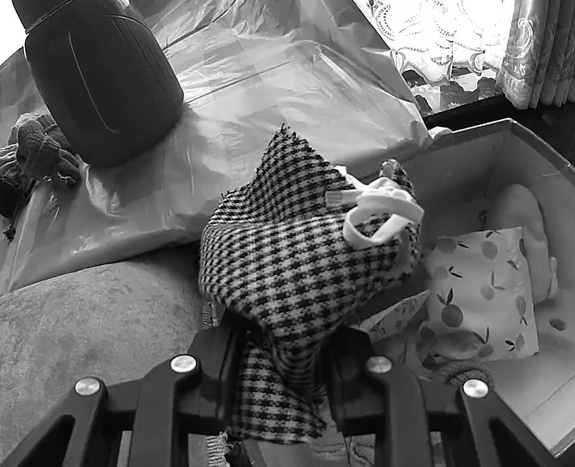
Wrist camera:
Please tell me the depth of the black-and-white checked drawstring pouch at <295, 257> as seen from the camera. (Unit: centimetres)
approximately 10 cm
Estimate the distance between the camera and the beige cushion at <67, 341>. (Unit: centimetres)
approximately 14 cm
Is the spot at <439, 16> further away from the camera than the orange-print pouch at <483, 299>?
yes
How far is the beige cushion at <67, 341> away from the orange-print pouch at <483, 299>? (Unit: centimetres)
approximately 29 cm
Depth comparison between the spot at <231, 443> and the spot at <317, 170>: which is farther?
the spot at <231, 443>
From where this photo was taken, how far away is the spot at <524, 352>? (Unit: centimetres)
approximately 20 cm
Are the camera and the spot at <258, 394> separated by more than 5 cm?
yes
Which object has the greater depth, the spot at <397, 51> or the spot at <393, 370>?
the spot at <397, 51>
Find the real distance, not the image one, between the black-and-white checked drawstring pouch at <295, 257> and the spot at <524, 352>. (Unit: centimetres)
approximately 24 cm
